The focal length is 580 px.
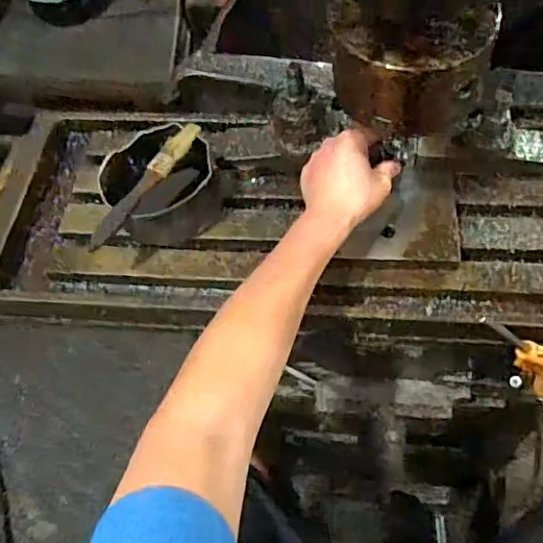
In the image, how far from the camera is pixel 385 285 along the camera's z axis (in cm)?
53.7

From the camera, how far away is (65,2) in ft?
4.43

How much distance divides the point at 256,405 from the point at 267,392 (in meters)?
0.01

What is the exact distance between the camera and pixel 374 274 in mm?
537

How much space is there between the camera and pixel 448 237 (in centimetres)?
52.5

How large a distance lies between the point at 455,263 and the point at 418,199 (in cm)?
7.1

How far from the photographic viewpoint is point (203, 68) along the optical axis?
0.68 meters

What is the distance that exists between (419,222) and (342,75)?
0.16 m

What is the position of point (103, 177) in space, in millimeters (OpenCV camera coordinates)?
(-160, -93, 570)

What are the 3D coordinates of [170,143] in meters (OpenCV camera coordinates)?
(-0.095, -0.126, 0.561)

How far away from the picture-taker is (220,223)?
1.949 ft

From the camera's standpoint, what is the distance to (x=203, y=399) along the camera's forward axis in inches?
14.40

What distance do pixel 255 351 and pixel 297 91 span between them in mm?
245

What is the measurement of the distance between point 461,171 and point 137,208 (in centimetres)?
31.8

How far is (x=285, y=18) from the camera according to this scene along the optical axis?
30.29 inches

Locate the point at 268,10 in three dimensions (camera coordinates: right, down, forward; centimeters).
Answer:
(-0.2, -35.5, 76.5)

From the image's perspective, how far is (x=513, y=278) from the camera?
0.52 meters
